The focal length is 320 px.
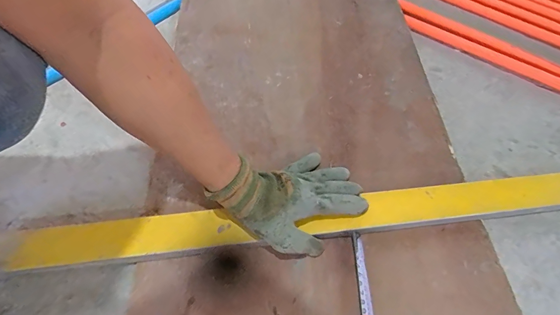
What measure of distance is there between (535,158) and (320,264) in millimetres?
389

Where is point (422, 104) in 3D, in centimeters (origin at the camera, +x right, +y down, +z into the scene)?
(24.6, -9.1, 52.5)

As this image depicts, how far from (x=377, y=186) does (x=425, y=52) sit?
333 mm

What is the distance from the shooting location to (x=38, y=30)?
0.820 feet

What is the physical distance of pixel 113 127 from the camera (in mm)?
563

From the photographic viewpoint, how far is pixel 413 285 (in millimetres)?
386

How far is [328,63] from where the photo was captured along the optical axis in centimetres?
58.9

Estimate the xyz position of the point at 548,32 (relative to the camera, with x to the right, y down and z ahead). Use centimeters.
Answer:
(55.8, -25.9, 59.8)

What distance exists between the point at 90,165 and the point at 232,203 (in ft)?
0.871

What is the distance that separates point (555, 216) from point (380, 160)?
0.257 metres

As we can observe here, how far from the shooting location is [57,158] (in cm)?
52.2

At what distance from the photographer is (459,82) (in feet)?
1.865

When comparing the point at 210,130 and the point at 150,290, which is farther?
the point at 150,290

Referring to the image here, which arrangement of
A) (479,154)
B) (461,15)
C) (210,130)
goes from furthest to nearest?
(461,15)
(479,154)
(210,130)

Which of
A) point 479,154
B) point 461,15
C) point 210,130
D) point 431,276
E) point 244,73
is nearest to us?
point 210,130

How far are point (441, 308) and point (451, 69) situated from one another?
43.2cm

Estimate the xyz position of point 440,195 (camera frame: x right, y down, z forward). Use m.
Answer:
(0.223, 0.053, 0.428)

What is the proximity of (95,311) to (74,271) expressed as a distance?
62mm

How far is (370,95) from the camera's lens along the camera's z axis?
53.9cm

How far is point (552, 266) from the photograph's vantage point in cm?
38.8

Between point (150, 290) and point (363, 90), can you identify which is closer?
point (150, 290)

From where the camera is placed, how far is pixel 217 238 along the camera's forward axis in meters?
0.413

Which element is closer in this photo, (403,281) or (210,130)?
(210,130)
